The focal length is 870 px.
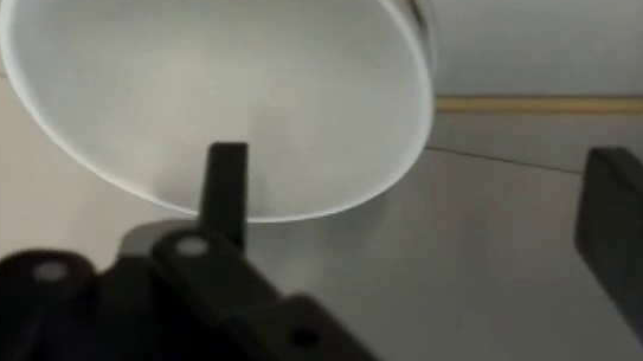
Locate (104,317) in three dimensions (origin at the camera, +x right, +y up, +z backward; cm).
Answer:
(-2.9, -1.8, -11.4)

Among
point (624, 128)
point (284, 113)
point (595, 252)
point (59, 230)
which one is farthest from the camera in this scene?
point (624, 128)

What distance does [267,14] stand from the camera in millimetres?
191

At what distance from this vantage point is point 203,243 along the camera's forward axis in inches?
4.84

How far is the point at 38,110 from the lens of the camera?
0.182 meters

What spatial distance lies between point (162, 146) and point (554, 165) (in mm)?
206

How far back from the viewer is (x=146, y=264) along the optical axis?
12.5 cm

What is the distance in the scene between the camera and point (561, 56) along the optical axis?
1.036ft

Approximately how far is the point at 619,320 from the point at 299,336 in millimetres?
259

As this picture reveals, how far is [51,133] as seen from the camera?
0.188 metres

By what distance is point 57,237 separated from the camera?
31.6 centimetres

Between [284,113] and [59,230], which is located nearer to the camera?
[284,113]

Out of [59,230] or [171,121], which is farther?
[59,230]

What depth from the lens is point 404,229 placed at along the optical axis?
344mm

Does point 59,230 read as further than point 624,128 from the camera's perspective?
No

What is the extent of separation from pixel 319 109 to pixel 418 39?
0.047 m

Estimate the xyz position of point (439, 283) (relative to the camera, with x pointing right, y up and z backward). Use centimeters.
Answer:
(4.3, -3.8, -33.2)

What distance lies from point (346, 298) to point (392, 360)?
0.028 m

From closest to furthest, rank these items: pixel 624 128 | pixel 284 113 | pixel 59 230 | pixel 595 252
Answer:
pixel 595 252 < pixel 284 113 < pixel 59 230 < pixel 624 128

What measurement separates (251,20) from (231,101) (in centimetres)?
2.0

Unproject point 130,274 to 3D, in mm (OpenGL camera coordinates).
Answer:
(-27, -13, -123)

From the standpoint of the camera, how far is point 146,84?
197 millimetres
